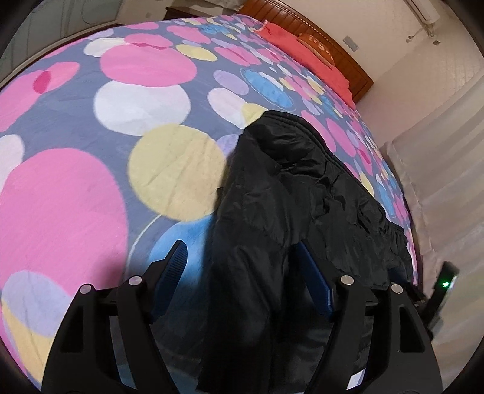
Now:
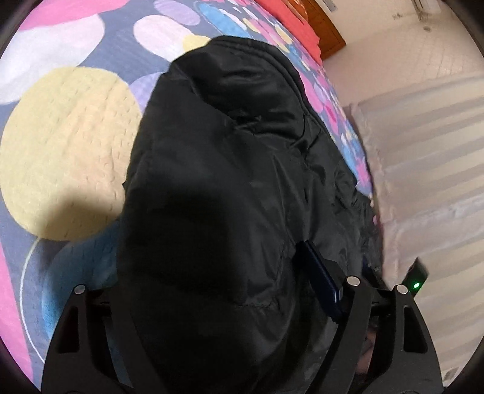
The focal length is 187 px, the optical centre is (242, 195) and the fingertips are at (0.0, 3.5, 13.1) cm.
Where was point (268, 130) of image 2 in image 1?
[301, 171]
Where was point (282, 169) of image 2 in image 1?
[310, 196]
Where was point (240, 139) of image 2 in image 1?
[284, 177]
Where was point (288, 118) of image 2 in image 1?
[313, 163]
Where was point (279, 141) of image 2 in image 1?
[308, 178]
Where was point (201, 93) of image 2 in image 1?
[261, 148]
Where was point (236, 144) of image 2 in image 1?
[282, 180]
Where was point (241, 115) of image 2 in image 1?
[284, 162]
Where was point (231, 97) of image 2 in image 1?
[278, 150]
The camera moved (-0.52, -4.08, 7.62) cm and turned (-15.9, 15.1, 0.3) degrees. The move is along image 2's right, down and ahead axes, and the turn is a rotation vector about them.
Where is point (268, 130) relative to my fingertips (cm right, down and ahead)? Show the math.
Match in image 1: (301, 171)
Lens distortion: too large to triangulate
Depth ≈ 13.8 cm
Right of the camera ≈ 2.0 cm
Down from the camera ≈ -5.0 cm
Offset = (right, down, depth) - fingertips = (2.0, -5.0, 13.8) - (0.0, 3.5, 13.1) = (2.0, -8.5, 0.7) cm
Between the fingers? no
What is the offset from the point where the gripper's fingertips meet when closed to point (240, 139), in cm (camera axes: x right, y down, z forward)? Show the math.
Match in image 1: (284, 177)
Lens distortion: small
With the camera's turn undone = (284, 177) rotated by (15.9, -15.1, -0.3) degrees = (235, 122)
Disparity in y = 122 - 139 = -17 px
Pixels from centre = 122 - 195 = -73 px
Depth = (focal length × move down - pixels from centre × move ahead) / disparity = (187 × (-4.08) - (-73) × 7.62) / (-17) = (-762.96 - (-556.26)) / (-17) = -206.7 / (-17) = 12.2 cm
Right of the camera ≈ -0.2 cm
Down from the camera ≈ -3.8 cm
Offset = (right, down, depth) - fingertips = (-0.2, -3.8, 12.2) - (0.0, 3.5, 13.1) = (-0.2, -7.3, -0.9) cm
Between the fingers? no
